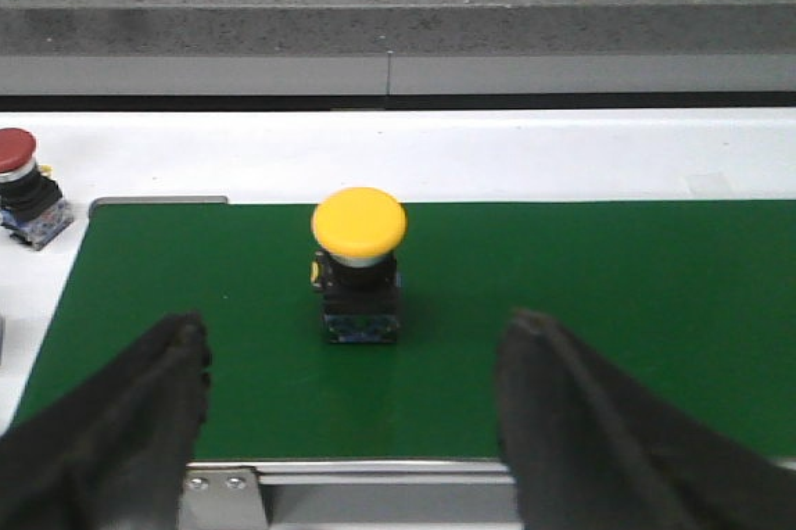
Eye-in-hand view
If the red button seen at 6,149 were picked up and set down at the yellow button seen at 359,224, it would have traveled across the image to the right.
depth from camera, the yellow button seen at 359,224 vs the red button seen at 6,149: closer
